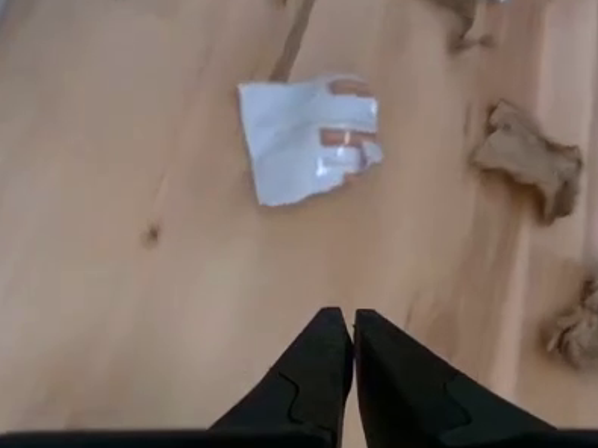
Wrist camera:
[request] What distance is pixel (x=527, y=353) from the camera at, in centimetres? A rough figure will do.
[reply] 29
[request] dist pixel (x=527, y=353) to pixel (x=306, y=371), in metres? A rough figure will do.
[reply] 0.26
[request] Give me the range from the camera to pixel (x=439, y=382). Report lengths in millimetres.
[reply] 69
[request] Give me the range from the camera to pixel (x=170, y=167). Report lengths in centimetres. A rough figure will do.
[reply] 25
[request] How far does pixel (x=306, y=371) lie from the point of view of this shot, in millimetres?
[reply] 73
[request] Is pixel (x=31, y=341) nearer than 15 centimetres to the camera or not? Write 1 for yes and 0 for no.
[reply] 0
